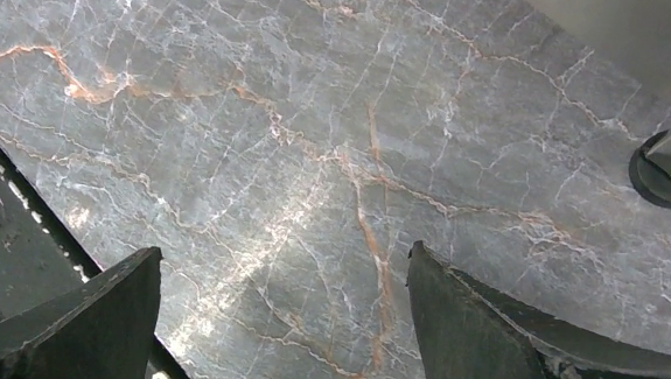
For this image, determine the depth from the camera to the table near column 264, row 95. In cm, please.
About 19.7 centimetres.

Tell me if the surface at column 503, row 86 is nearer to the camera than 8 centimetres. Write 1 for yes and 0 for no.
0

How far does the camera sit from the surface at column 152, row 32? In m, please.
I'd estimate 0.214 metres.

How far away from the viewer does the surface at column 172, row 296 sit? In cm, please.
Depth: 18.6 centimetres.

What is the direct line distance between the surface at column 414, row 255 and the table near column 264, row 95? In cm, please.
9.2 centimetres

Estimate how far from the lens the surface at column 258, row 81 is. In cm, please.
19.9 centimetres, roughly.

